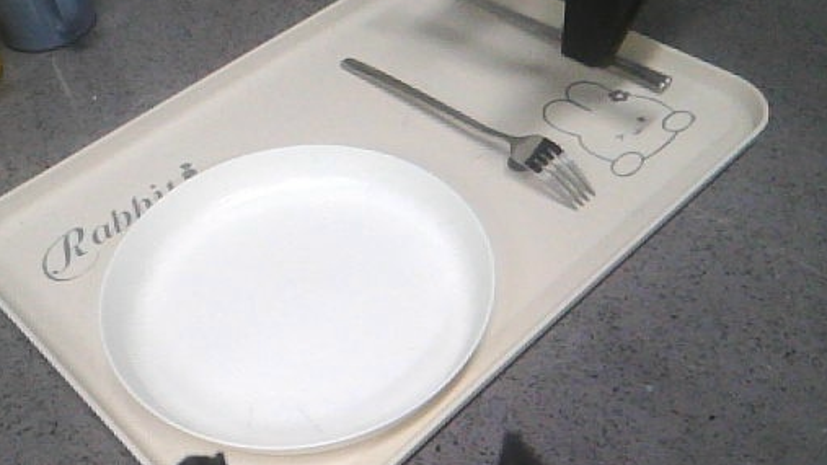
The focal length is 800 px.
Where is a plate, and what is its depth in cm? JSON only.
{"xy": [299, 296], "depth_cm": 38.7}
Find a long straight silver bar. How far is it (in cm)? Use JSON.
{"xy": [640, 72], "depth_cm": 46.2}
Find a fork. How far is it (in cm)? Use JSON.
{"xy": [534, 152], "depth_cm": 42.9}
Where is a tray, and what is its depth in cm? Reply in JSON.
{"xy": [38, 247], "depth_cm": 42.5}
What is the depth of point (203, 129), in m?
0.475
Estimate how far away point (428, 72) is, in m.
0.495
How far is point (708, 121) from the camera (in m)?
0.448
